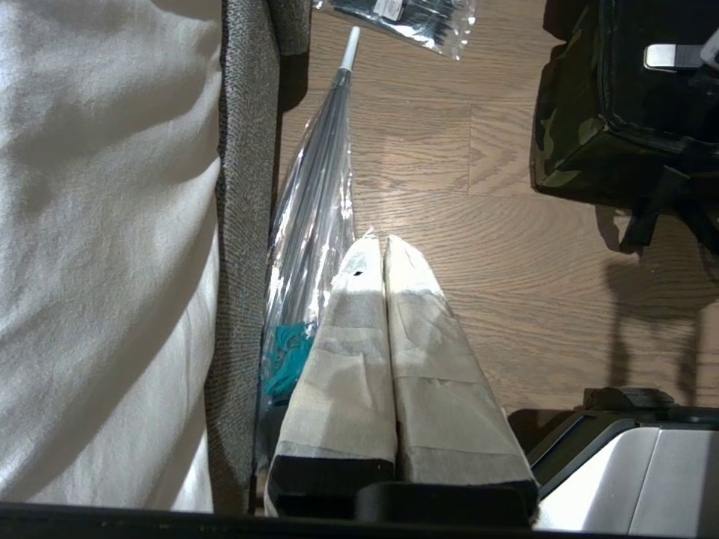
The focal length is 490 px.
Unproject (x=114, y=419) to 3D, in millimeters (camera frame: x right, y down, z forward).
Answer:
(-105, 64, 200)

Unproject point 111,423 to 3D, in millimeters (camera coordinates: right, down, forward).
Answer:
(-104, 65, 197)

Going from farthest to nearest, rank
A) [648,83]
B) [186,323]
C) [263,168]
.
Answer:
[648,83], [263,168], [186,323]

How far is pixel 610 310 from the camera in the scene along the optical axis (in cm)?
67.8

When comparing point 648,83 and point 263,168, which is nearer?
point 263,168

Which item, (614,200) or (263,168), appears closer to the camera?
(263,168)

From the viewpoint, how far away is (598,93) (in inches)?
21.50

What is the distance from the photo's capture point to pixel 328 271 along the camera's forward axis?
621 millimetres

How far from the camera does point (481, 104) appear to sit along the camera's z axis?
699mm

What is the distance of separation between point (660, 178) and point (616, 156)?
0.079 meters

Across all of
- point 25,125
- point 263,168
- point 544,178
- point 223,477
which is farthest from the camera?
point 544,178

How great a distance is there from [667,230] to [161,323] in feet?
2.282

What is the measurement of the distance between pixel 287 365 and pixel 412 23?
1.669 feet

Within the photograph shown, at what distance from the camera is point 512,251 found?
68.1cm

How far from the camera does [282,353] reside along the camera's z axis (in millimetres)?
567

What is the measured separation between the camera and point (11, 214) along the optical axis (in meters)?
0.141

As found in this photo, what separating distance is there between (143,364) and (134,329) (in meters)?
0.027

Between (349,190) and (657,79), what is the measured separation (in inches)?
14.61

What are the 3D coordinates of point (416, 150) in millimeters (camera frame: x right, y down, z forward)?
(78, -166, 690)

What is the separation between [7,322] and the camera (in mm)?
139

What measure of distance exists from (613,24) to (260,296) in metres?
0.486

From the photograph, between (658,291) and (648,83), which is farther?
(658,291)

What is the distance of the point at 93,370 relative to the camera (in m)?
0.179
